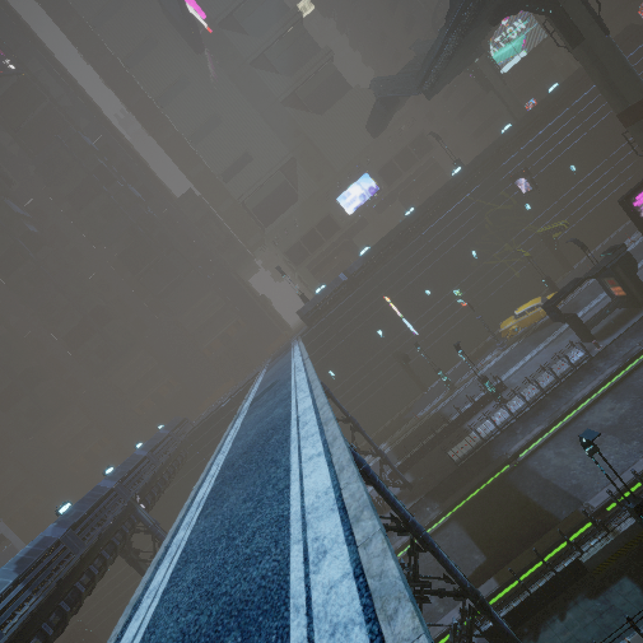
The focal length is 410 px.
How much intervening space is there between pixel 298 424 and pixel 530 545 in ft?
52.2

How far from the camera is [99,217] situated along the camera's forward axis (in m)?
48.9

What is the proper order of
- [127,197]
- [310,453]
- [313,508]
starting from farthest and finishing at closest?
[127,197] → [310,453] → [313,508]

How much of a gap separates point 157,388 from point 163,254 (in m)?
17.3

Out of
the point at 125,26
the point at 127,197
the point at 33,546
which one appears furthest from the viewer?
the point at 125,26

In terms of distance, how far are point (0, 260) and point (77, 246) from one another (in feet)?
28.2

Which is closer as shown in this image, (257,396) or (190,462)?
(257,396)

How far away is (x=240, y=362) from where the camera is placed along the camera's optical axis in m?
52.8

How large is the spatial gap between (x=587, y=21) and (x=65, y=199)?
51.8m

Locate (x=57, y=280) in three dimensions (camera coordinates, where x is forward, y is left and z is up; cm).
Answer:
(4884, 3237, 484)

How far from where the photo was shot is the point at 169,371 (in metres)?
52.7

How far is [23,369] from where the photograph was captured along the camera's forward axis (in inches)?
1920

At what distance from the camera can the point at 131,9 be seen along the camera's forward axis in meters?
52.6

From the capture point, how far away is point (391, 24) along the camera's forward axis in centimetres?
5543

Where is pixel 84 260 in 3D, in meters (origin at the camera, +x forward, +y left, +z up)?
(52.47, 31.02, 7.80)

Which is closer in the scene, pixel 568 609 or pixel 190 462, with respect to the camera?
pixel 568 609

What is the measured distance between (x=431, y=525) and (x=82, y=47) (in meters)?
68.6

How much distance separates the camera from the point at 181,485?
1519 inches

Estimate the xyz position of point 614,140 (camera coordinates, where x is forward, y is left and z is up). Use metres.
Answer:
(41.65, -27.50, 16.80)

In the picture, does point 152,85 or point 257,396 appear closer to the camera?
point 257,396

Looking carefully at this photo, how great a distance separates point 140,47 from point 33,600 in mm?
60083

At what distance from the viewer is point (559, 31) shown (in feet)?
90.7

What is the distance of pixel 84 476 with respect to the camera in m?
52.1
